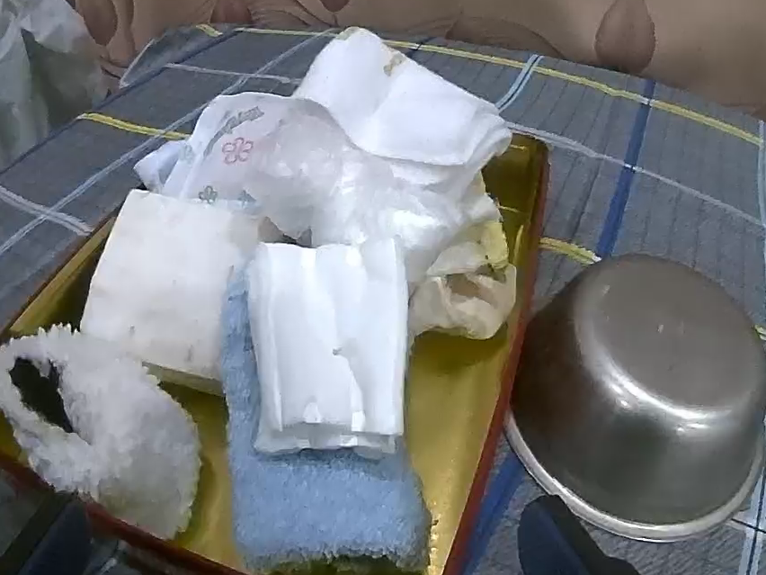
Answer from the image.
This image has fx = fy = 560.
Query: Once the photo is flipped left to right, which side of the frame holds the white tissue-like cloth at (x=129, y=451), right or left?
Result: right
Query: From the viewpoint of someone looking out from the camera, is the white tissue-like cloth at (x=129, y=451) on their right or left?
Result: left
